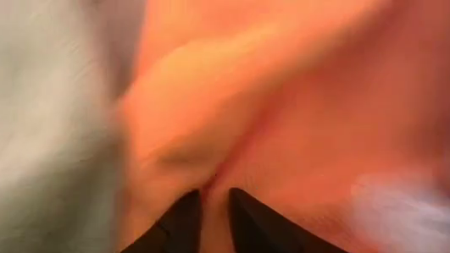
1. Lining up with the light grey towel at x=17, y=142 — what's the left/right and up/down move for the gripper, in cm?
left by 7.5 / up by 2.5
